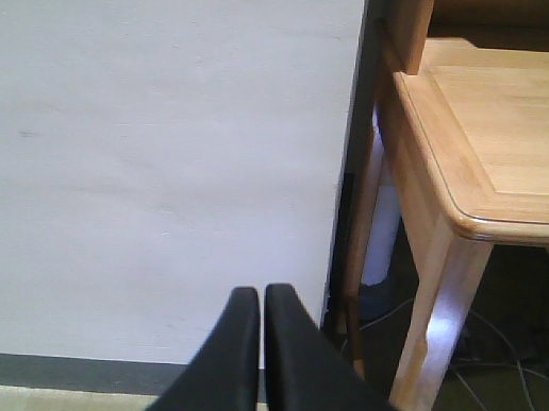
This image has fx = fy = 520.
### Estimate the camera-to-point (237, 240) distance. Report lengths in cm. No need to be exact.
The depth of point (237, 240) is 86 centimeters.

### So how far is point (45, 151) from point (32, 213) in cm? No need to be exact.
Straight-line distance, point (45, 151) to point (32, 213): 13 centimeters.

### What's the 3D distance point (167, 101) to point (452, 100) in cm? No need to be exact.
As the crow flies, point (167, 101) to point (452, 100) is 36 centimeters.

